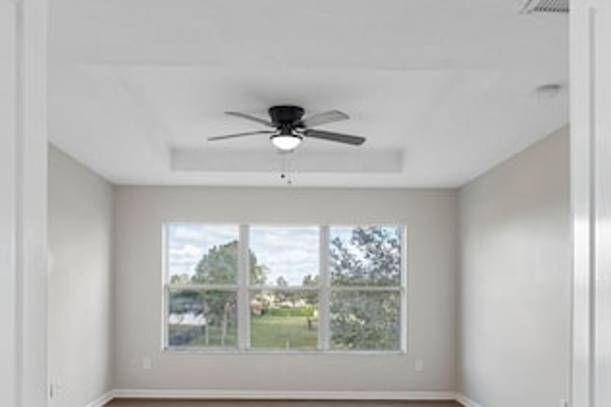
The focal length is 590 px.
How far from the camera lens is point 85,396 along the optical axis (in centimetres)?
570

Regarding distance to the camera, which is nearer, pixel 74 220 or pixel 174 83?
pixel 174 83

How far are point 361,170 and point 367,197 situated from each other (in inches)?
37.3

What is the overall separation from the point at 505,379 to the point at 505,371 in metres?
0.07

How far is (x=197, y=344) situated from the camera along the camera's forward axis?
22.6 feet

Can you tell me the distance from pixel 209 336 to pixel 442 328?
9.15 feet

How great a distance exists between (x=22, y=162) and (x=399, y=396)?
6.12 meters

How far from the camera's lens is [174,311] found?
6952 mm

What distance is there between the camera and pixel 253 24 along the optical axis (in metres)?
2.82

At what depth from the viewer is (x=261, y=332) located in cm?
699

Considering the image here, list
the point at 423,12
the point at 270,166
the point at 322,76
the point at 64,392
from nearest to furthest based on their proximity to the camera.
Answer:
the point at 423,12 < the point at 322,76 < the point at 64,392 < the point at 270,166

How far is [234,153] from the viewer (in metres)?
6.13

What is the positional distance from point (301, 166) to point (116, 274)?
8.33ft

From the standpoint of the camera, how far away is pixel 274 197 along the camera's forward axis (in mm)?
7111

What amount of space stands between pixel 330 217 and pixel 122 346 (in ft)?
9.49

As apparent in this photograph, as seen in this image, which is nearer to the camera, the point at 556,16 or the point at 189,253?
the point at 556,16

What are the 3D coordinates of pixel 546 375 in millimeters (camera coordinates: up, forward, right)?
(-1409, 4757, 1965)

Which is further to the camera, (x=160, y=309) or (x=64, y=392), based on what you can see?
(x=160, y=309)

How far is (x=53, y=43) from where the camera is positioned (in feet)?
9.98

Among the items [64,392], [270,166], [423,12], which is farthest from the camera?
[270,166]

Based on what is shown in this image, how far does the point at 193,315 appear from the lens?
696cm

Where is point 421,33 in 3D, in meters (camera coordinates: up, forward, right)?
(0.78, 2.97, 0.54)

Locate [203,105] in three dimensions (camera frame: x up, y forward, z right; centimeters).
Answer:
(74, 471, -80)
